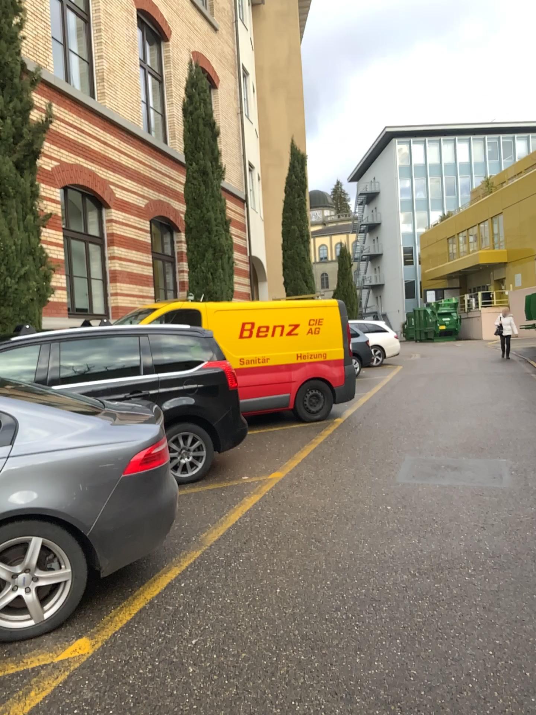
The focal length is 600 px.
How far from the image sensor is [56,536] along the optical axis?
3.18 m

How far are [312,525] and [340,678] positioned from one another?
1.74 metres

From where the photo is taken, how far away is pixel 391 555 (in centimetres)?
378

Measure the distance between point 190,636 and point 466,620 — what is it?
1390 mm

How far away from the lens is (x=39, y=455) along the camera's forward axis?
3131 millimetres

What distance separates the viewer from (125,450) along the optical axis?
340cm

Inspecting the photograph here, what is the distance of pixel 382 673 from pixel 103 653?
1305 millimetres

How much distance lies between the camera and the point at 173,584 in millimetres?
3523

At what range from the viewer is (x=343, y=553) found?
3854 mm

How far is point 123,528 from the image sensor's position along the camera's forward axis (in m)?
3.37

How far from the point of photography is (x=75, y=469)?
10.5 ft

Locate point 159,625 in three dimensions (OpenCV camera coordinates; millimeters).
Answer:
(-552, 1414, 3066)

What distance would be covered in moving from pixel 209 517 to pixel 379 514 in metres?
1.29

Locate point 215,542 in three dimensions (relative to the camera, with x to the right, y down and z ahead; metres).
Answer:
(-0.36, 1.33, 4.12)

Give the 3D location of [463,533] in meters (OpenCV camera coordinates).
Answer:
(1.33, 1.24, 4.05)

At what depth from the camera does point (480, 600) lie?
10.6 feet
